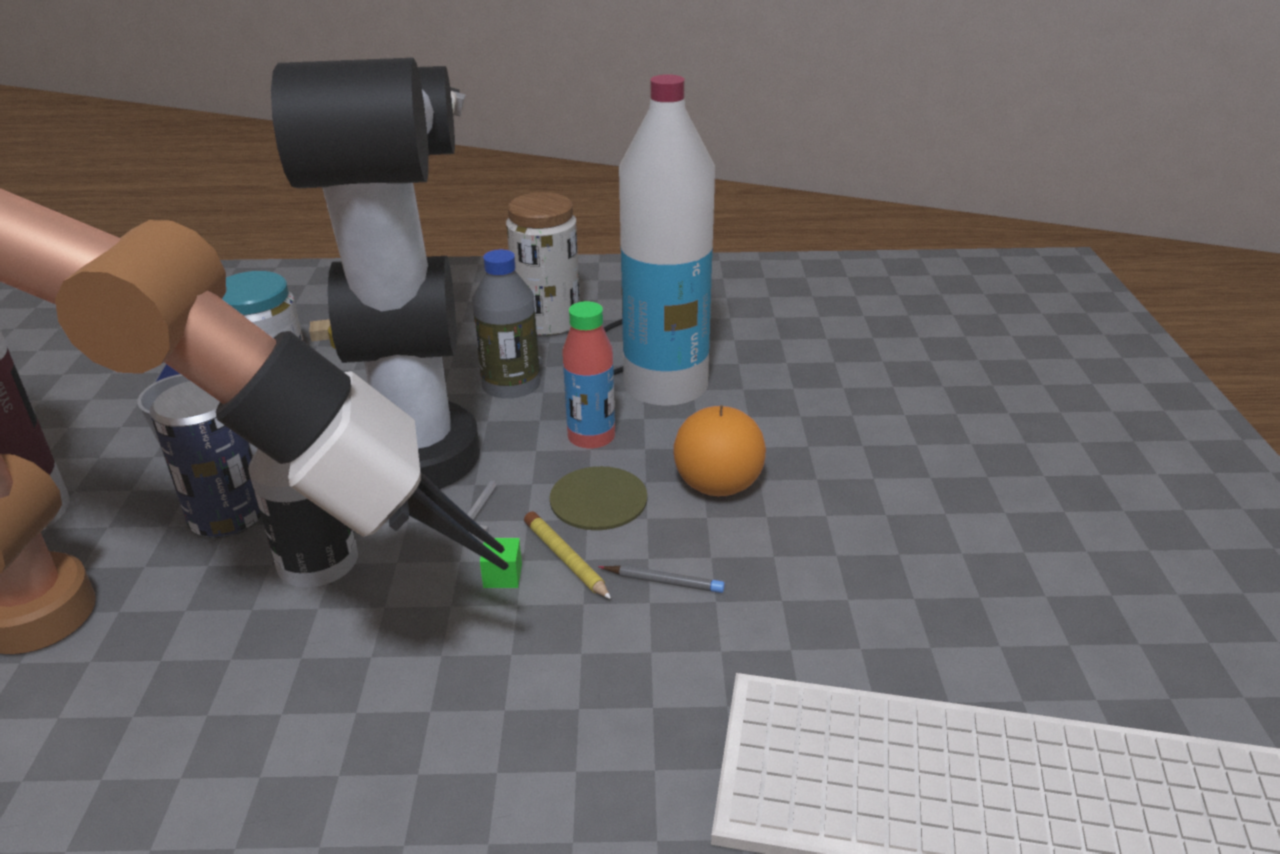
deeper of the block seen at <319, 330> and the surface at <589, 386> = the block seen at <319, 330>
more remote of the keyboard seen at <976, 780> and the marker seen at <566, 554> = the marker
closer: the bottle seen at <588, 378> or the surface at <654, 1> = the bottle seen at <588, 378>
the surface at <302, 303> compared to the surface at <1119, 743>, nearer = the surface at <1119, 743>
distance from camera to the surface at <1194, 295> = 281.7 cm
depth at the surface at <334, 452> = 58.1 cm
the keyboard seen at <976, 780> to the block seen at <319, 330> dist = 82.6 cm
